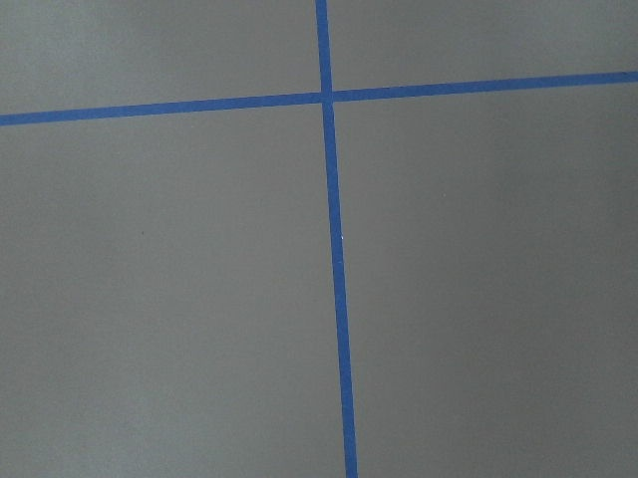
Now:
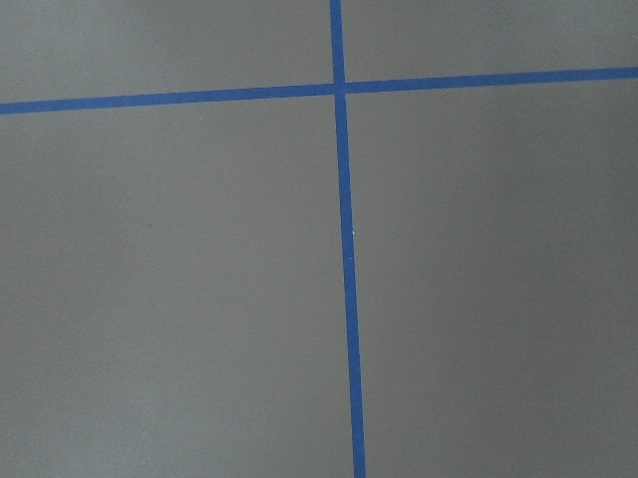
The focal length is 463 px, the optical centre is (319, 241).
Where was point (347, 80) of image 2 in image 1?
[334, 88]
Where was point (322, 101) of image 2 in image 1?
[310, 109]
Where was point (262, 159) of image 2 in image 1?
[252, 167]
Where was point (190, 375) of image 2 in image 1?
[184, 380]
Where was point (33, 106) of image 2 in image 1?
[28, 117]
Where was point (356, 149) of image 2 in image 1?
[344, 156]
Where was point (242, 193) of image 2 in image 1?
[233, 200]
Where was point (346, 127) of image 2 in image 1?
[334, 135]
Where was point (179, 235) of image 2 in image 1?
[172, 242]
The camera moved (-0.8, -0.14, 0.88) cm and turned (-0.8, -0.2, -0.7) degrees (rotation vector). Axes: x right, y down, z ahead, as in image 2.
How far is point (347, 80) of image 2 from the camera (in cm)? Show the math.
Same point in image 1: (334, 88)
Lens distortion: small
Corrected for the turn = (334, 88) rotated by (0.8, 0.2, 0.7) degrees = (338, 81)
Parallax in x = 338 - 347 = -9 px, too small to triangulate
Depth ≈ 40.6 cm
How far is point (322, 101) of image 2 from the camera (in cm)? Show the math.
Same point in image 1: (310, 109)
Lens distortion: small
Corrected for the turn = (310, 109) rotated by (0.8, 0.2, 0.7) degrees = (313, 102)
Parallax in x = 313 - 322 = -9 px, too small to triangulate
Depth ≈ 40.6 cm
